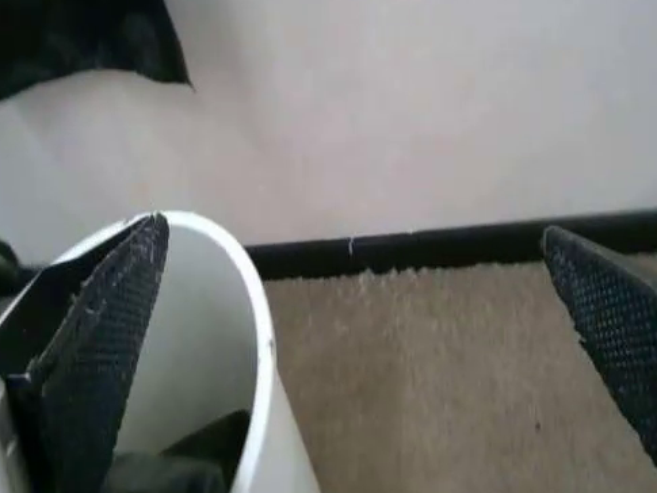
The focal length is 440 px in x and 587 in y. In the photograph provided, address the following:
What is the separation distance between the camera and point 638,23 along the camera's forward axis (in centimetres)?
36.8

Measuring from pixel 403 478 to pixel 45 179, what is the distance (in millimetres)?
547

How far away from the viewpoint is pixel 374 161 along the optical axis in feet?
1.618

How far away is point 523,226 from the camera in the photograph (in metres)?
0.522

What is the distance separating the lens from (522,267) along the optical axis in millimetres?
567

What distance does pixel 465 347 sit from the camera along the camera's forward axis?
53.7 cm

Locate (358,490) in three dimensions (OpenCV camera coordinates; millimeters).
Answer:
(31, 199, 489)

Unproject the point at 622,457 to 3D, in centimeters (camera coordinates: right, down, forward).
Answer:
(28.4, 15.3, 44.8)

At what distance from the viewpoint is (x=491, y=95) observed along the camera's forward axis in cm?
42.4

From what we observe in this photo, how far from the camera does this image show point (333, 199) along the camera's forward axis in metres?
0.538

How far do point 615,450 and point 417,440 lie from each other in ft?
0.620

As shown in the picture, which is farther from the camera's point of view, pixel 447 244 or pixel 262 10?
pixel 447 244

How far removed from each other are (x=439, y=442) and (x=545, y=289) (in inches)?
7.64

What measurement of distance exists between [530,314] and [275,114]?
347 millimetres

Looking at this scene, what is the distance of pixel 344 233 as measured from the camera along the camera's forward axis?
573 millimetres

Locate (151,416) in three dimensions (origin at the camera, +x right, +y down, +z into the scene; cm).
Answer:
(-16.3, 11.7, 39.5)

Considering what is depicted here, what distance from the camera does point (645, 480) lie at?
436mm

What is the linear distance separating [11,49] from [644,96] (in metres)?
0.607

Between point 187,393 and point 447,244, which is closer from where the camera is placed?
point 187,393

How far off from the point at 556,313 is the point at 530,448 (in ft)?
0.424

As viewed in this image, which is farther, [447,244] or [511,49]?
[447,244]
